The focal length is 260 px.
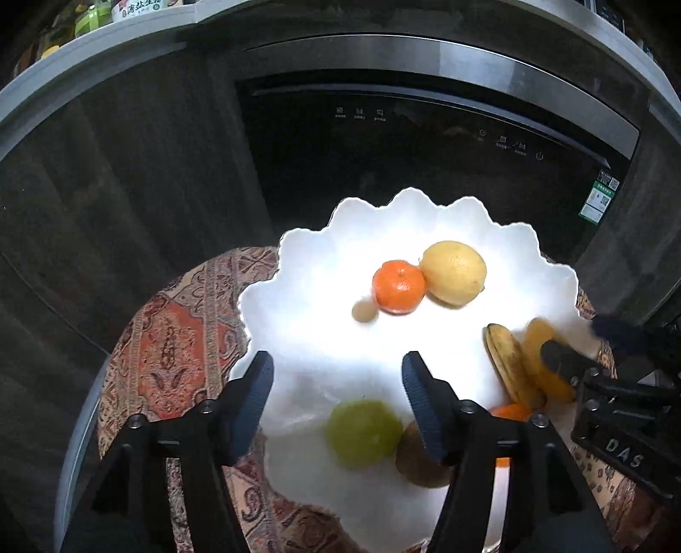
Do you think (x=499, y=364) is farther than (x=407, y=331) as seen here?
No

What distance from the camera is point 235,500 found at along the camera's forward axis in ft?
0.474

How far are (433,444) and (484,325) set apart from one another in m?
0.179

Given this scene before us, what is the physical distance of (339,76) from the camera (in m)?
0.258

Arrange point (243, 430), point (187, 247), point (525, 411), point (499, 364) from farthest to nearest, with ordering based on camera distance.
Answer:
point (187, 247) > point (499, 364) > point (525, 411) > point (243, 430)

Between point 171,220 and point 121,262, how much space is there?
108 millimetres

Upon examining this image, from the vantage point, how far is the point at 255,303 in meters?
0.180

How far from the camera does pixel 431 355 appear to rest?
0.209m

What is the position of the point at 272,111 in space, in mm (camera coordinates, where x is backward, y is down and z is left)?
(-327, -273, 99)

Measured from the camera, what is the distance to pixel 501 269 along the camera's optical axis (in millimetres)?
220

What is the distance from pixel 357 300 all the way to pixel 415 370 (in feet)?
0.438

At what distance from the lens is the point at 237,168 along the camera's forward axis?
0.436 meters

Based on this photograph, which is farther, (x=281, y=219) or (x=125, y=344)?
(x=281, y=219)

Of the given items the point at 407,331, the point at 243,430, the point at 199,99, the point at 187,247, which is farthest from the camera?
the point at 187,247

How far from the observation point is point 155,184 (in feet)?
0.960

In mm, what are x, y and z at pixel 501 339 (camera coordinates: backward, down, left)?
(-184, 42, -136)

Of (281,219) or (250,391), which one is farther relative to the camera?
(281,219)

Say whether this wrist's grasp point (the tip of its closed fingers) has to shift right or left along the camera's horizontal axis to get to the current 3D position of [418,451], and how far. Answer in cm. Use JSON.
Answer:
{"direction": "right", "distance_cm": 4.8}

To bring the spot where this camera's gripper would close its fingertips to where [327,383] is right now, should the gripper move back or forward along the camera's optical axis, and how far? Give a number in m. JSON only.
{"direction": "forward", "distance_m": 0.063}

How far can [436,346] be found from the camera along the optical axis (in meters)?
0.212

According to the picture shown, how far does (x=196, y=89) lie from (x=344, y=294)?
0.397 metres

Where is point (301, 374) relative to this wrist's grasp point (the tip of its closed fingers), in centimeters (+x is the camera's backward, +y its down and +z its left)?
(-5.6, 2.9, 2.6)

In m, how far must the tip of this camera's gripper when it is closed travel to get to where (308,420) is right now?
0.067

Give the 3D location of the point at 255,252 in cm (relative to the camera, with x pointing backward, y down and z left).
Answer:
(-29.9, -4.3, 9.7)

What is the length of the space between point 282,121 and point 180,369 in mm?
367

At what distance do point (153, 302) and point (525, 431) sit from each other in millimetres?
353

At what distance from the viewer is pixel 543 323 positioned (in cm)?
15.7
